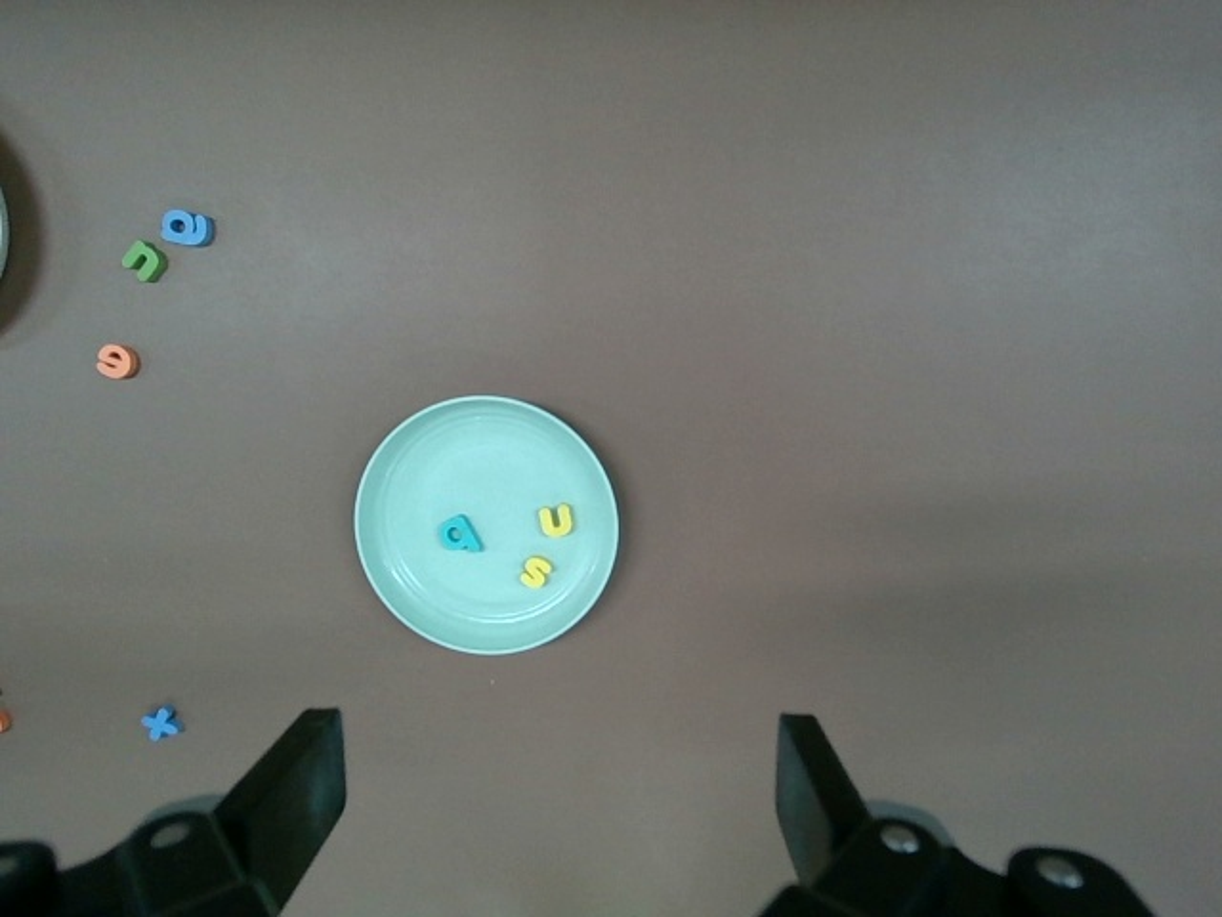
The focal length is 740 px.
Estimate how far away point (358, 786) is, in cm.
61.7
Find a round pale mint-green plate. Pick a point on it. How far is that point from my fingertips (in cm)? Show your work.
Where the fingertips would meet: pixel (567, 730), depth ~ 16.4 cm
Round pale mint-green plate: pixel (489, 459), depth ~ 56.4 cm
Forward = object depth - fingertip depth = 56.4 - 16.4 = 40.0 cm
Right of the fingertips ~ -8.5 cm
Down from the fingertips ~ -6.1 cm
Distance = sqrt(forward**2 + right**2 + down**2) = sqrt(40.0**2 + (-8.5)**2 + (-6.1)**2) = 41.3 cm
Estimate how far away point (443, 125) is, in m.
0.532
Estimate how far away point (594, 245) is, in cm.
54.2
